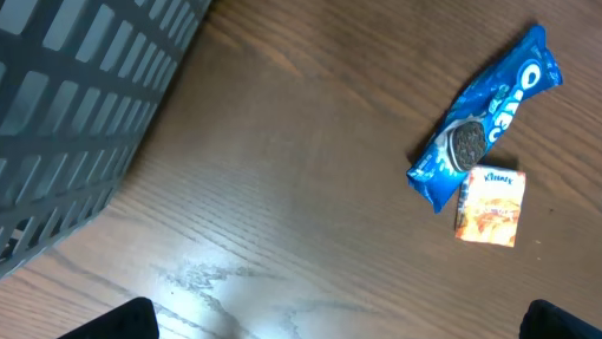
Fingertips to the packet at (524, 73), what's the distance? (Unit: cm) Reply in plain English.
Straight-line range from the fingertips to the packet at (524, 73): 32.3 centimeters.
